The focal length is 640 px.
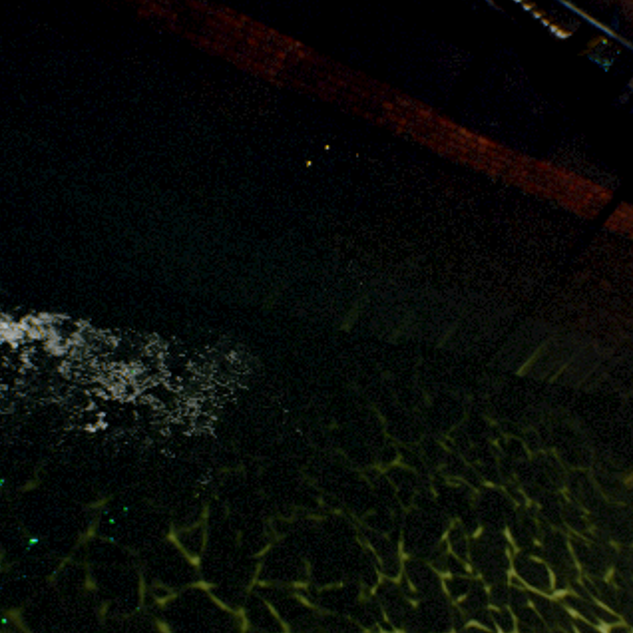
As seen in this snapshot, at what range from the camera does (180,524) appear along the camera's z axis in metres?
7.30

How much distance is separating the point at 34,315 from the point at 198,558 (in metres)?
3.59

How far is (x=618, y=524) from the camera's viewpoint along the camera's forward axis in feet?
36.1

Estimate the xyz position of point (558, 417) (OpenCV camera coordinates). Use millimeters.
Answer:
(4668, 1995, 11847)

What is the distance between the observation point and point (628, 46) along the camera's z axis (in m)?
6.02

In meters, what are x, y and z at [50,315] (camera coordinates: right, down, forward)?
(-3.28, 0.06, 8.19)

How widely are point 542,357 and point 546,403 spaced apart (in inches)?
40.4

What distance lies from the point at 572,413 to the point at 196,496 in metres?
7.88

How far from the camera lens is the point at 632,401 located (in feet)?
42.8

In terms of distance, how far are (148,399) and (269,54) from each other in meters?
4.30

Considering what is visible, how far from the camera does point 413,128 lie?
8.19 m

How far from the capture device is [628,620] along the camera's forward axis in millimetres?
9136

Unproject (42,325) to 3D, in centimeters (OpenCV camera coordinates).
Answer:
(-334, 18, 808)

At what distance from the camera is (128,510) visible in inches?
281

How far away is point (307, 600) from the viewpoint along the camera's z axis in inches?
280

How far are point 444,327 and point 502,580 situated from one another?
4170 mm

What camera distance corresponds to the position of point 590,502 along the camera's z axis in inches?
431
